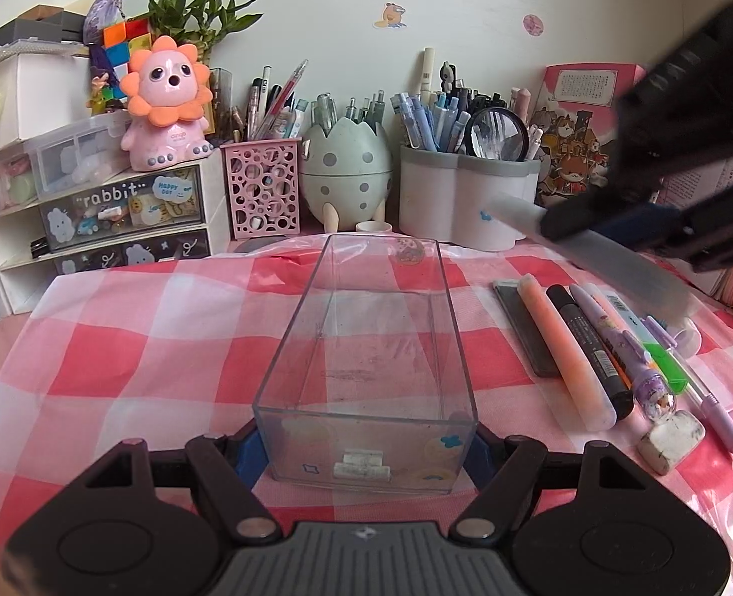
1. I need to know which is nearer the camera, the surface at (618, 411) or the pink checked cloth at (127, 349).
the surface at (618, 411)
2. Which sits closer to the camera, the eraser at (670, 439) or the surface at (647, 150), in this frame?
the surface at (647, 150)
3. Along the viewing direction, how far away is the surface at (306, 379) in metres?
roughly 0.182 meters
